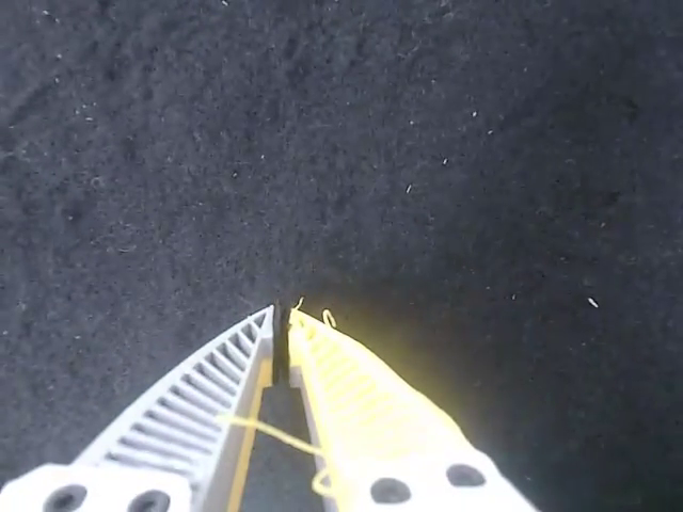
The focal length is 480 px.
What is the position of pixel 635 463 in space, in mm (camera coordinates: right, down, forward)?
(85, 59, 133)

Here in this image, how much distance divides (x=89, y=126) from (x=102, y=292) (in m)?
0.05

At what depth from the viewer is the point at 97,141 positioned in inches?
6.03

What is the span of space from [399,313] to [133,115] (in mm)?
102

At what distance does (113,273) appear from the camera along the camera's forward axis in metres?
0.15

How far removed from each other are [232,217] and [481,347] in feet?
0.27

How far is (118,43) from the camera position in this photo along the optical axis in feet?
0.51

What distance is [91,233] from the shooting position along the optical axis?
15.0 cm

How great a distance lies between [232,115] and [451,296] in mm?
85

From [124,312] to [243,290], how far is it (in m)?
0.04

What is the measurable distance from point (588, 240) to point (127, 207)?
136mm

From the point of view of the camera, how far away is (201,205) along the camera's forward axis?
0.484 ft

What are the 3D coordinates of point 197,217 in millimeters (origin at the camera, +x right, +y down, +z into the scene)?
(-39, -10, 147)

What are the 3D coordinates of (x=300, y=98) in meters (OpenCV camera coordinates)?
(-0.008, -0.046, 0.147)

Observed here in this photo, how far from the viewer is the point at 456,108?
14.3cm

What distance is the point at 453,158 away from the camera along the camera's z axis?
0.463 ft

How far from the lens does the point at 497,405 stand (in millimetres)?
137

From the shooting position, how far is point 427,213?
14.0cm
